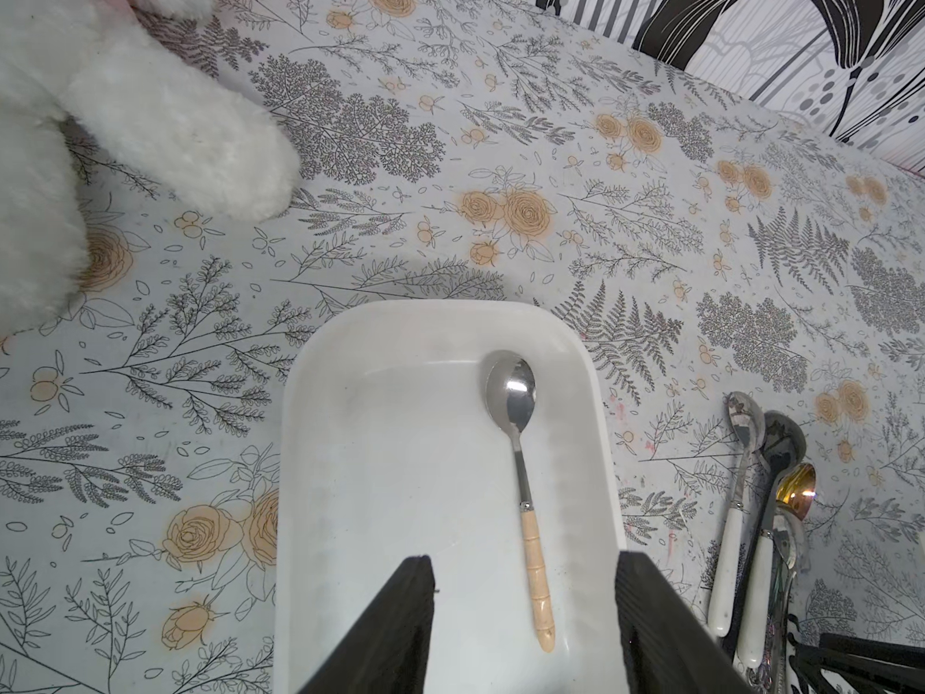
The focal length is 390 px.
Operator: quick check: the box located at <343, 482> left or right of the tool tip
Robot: To reach the box located at <343, 482>, the hand has to go left.
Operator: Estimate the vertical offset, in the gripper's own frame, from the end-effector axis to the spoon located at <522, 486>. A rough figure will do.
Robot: For the arm to point straight at the spoon located at <522, 486>, its up/down shift in the tool frame is 10 centimeters down.
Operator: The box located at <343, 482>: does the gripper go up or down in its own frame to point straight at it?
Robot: For pointing at the box located at <343, 482>, the required vertical shift in the gripper's frame is down.
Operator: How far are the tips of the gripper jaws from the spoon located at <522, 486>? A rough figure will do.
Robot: From the fingertips, the distance to the spoon located at <522, 486> comes to 16 centimeters.
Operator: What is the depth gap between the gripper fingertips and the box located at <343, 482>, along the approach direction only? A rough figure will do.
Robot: Projected onto the approach axis, the distance from the fingertips to the box located at <343, 482> comes to 11 centimeters.
